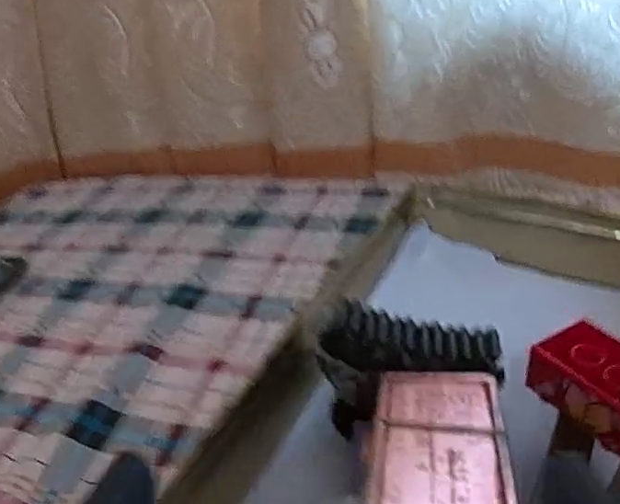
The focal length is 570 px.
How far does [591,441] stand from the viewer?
170 millimetres

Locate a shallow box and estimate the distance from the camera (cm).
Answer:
(235, 453), 17.6 cm

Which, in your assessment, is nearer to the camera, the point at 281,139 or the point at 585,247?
the point at 585,247

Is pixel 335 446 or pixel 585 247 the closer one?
pixel 335 446

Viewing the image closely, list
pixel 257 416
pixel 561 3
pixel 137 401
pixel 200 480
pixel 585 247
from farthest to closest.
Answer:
1. pixel 561 3
2. pixel 585 247
3. pixel 137 401
4. pixel 257 416
5. pixel 200 480

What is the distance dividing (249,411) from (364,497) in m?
0.058

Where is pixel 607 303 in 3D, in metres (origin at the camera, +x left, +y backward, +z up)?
(-0.162, -0.276, -0.025)

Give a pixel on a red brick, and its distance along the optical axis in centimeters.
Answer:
(609, 398), 15.9 centimeters

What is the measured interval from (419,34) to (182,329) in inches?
10.60

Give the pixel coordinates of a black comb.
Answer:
[413, 339]

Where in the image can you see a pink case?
(440, 463)

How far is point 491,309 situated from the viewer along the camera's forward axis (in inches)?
10.76

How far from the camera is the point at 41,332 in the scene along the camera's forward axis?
1.004 feet

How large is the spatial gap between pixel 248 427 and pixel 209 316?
5.14 inches

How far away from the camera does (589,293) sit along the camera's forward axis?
0.930ft

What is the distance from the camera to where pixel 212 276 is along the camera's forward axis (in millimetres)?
348

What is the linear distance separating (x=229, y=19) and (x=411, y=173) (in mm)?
196

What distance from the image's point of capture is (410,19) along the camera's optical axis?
1.262 ft

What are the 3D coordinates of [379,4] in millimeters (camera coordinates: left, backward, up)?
(-48, -382, 183)

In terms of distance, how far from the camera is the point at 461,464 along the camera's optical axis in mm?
146

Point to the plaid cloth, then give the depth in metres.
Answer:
(66,344), 0.293 metres

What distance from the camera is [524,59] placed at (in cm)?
41.4
